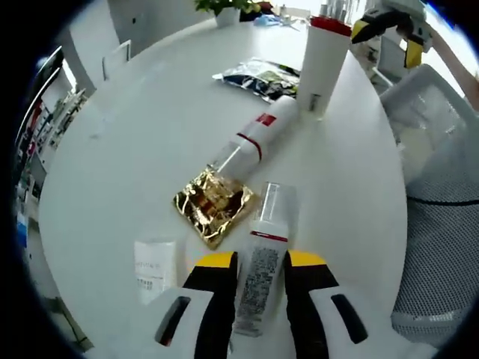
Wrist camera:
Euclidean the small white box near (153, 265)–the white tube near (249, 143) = 5.5 inches
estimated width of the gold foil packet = 2.3 inches
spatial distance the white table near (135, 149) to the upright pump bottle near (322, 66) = 9.8 inches
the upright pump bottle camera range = 4.2 inches
